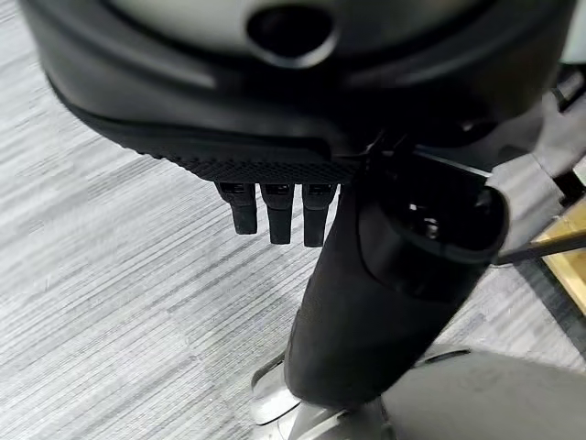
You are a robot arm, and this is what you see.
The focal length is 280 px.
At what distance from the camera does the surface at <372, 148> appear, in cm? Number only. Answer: 6.3
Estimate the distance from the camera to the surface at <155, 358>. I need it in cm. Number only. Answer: 53.3
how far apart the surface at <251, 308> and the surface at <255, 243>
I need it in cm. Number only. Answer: 13.2
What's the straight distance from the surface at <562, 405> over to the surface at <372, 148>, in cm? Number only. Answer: 10.5
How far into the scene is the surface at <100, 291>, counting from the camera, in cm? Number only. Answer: 54.5
